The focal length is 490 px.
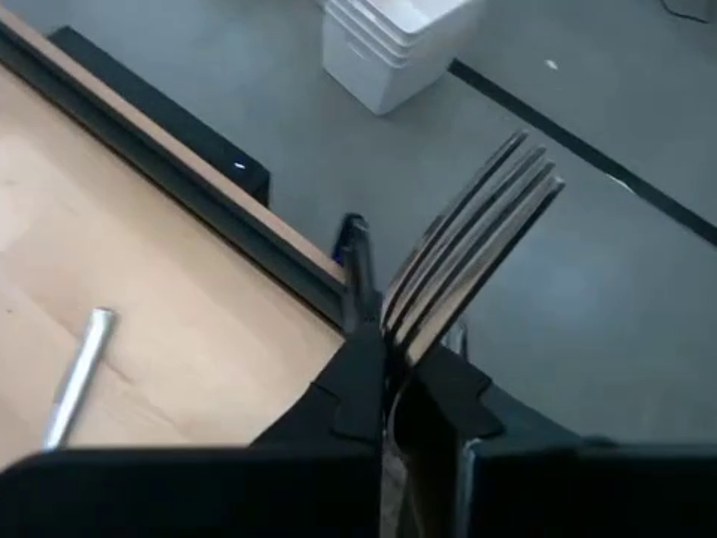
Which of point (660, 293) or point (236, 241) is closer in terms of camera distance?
point (236, 241)

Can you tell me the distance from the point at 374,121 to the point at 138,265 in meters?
1.30

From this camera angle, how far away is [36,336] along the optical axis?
0.881 feet

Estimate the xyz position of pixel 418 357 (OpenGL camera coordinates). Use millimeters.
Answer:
(11, -16, -86)

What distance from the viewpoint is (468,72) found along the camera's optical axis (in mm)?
1666

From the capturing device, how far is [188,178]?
12.34 inches

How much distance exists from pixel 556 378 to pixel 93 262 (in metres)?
1.22

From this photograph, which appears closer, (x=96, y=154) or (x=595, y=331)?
(x=96, y=154)

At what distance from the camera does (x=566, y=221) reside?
4.845 feet

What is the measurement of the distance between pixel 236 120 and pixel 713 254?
1.50 meters

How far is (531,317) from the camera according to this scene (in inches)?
52.16

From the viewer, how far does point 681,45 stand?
1.94 meters

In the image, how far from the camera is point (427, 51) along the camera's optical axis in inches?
54.04

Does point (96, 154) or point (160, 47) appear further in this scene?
point (160, 47)

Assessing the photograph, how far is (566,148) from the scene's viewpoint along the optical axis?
160.0cm

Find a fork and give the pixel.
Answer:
(469, 245)

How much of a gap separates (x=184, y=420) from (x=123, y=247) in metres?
0.12

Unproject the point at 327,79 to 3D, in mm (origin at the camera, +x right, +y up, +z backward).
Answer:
(-99, 601, -1541)
